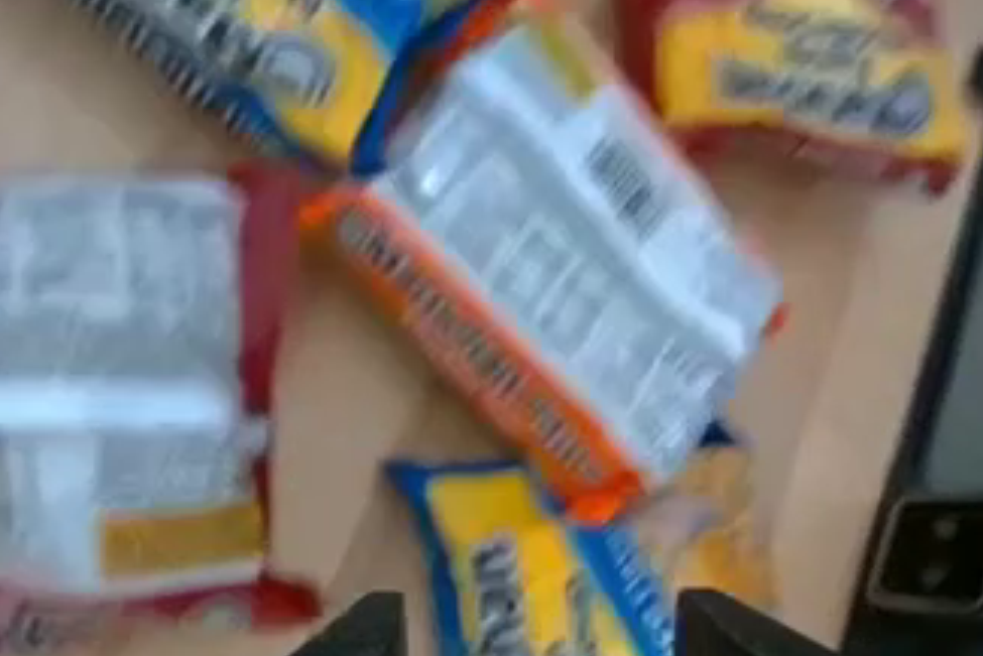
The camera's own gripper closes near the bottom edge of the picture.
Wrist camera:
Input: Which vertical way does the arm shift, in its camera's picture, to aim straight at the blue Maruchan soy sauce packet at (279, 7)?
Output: up
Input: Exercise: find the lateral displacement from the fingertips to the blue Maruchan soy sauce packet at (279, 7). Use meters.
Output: 0.053 left
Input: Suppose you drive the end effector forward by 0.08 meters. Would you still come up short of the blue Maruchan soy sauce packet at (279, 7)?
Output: Yes.
